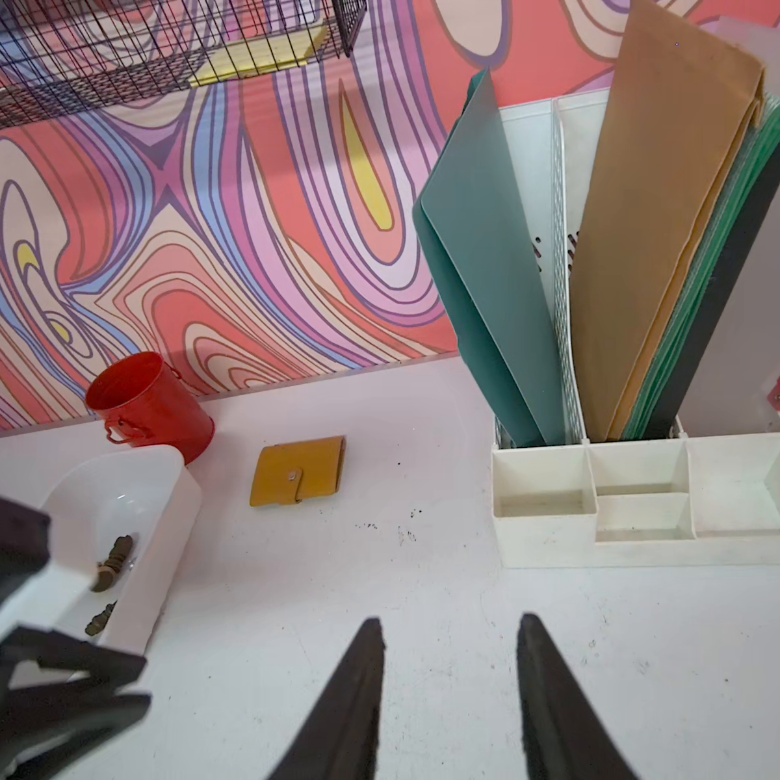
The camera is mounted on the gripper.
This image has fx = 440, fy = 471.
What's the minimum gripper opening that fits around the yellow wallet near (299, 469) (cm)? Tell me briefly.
The yellow wallet near (299, 469) is roughly 7.2 cm across.
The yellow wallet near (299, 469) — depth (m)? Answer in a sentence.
The distance from the camera to the yellow wallet near (299, 469) is 0.521 m.
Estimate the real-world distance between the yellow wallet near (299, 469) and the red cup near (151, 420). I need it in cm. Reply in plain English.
Straight-line distance, the yellow wallet near (299, 469) to the red cup near (151, 420): 19.1 cm.
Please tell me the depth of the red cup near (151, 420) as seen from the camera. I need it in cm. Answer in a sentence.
Relative to the camera, the red cup near (151, 420) sits at a depth of 53.1 cm.
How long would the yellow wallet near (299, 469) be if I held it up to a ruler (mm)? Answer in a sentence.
The maximum extent of the yellow wallet near (299, 469) is roughly 110 mm.
